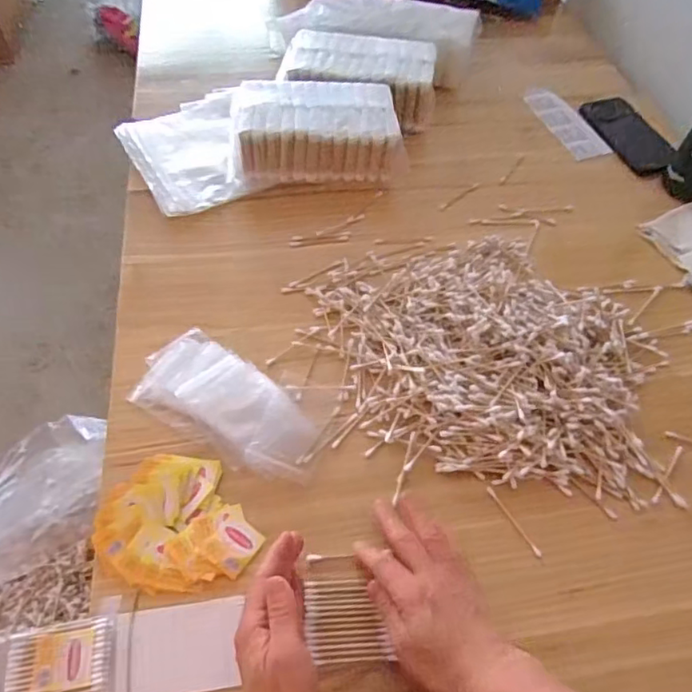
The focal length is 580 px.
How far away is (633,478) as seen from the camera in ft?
1.654

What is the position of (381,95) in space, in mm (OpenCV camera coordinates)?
(44, -309, 709)

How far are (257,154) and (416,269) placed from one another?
0.782 feet

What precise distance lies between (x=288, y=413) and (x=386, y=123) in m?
0.375

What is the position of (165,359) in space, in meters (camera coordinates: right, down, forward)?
(-0.176, 0.014, 0.563)

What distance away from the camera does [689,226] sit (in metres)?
0.655

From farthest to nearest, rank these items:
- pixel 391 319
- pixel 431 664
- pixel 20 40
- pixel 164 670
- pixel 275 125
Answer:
pixel 20 40 > pixel 275 125 > pixel 391 319 > pixel 164 670 > pixel 431 664

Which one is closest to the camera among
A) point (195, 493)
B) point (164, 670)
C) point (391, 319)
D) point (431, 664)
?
point (431, 664)

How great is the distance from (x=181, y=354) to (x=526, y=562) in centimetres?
36.6

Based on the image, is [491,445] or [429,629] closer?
[429,629]

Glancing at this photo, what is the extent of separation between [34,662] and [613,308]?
1.989 feet

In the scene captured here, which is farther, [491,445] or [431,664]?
[491,445]

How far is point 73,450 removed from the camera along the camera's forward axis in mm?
873

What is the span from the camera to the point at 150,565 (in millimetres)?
461

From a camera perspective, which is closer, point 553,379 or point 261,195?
point 553,379

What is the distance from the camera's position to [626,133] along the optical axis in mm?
771

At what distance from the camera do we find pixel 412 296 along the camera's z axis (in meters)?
0.599

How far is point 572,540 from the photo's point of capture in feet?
1.588

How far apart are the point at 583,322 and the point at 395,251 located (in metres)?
0.216

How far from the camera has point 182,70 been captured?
34.37 inches

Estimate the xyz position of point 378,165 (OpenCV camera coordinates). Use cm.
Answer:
(3.9, -21.8, 69.4)

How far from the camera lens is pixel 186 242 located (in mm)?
662

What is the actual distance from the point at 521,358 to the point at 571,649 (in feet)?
0.802
